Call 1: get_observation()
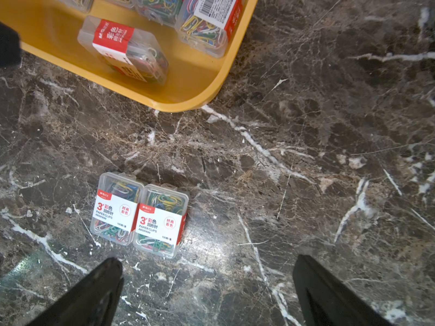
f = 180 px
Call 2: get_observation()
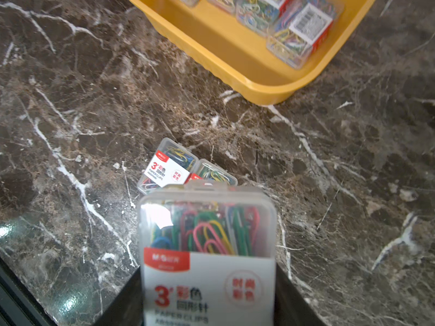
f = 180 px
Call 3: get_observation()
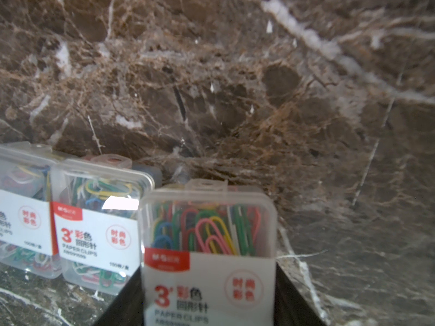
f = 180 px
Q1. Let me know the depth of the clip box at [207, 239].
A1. 2.5 in

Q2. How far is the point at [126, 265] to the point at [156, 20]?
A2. 4.5 in

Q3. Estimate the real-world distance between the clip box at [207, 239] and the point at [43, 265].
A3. 4.4 in

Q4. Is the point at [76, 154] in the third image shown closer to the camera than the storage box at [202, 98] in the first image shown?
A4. yes

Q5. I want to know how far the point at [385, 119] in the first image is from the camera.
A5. 7.5 in

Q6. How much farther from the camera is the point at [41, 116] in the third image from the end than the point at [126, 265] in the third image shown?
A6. 5.1 in

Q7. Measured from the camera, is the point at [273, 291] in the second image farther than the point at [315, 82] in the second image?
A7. no

